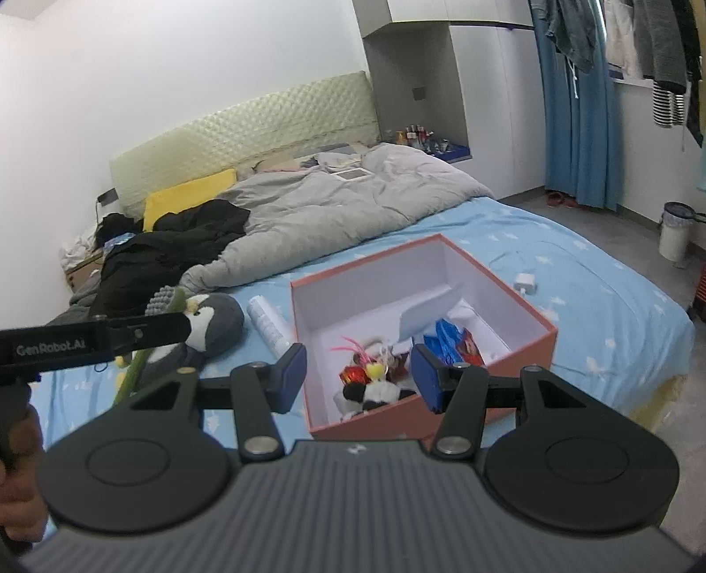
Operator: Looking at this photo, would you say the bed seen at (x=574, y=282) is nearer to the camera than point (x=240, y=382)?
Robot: no
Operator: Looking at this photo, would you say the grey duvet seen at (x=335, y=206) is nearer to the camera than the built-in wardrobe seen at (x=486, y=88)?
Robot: yes
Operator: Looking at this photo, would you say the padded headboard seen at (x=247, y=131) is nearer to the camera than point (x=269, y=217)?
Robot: no
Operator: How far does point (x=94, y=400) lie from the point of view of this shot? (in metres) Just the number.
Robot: 0.571
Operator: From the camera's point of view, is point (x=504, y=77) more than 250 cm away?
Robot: no
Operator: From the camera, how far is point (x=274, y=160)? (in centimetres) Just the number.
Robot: 190.5
